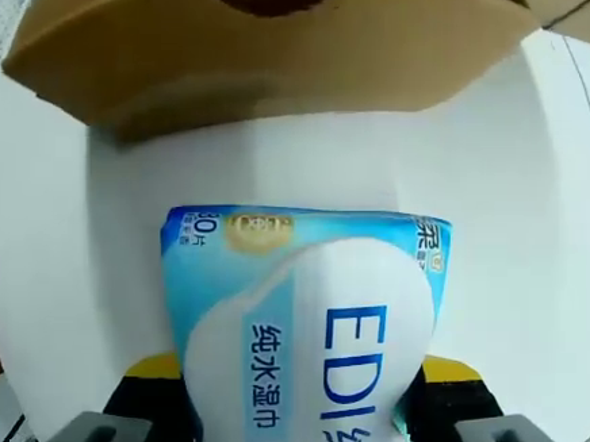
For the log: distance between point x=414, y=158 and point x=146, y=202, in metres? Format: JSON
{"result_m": 0.138}
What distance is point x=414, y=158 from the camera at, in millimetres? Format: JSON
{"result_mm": 136}
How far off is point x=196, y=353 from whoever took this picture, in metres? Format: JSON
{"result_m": 0.062}
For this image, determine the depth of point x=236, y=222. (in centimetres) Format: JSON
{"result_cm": 6.6}
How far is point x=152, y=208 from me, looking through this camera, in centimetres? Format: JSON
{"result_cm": 12.9}
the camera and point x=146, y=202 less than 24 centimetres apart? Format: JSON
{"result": true}
